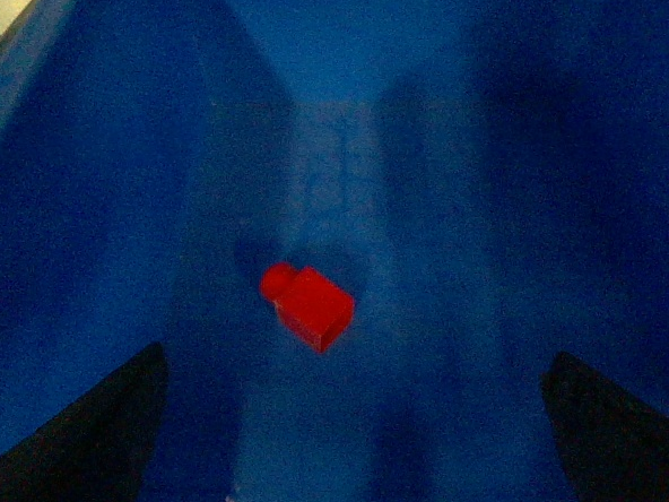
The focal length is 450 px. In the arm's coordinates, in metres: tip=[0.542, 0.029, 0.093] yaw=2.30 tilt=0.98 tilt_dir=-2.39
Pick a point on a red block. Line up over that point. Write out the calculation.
Red block: at (310, 303)
Spot straight below the gripper: (344, 433)
Error right in the picture: about -0.020 m
Error up in the picture: about 0.069 m
Picture right, in the arm's axes = (cos(yaw), sin(yaw)) = (cos(2.30), sin(2.30)) = (-0.666, 0.746)
Picture up, in the arm's axes = (-sin(yaw), cos(yaw)) = (-0.746, -0.666)
Move = error right * picture right + error up * picture up = -0.020 * (-0.666, 0.746) + 0.069 * (-0.746, -0.666) = (-0.038, -0.061) m
Goal = tip + move = (0.542, 0.029) + (-0.038, -0.061) = (0.504, -0.032) m
Length of the move = sqrt((-0.038)^2 + (-0.061)^2) = 0.072 m
Lined up to begin with (within 0.02 m)? 0.072 >= 0.02, so no
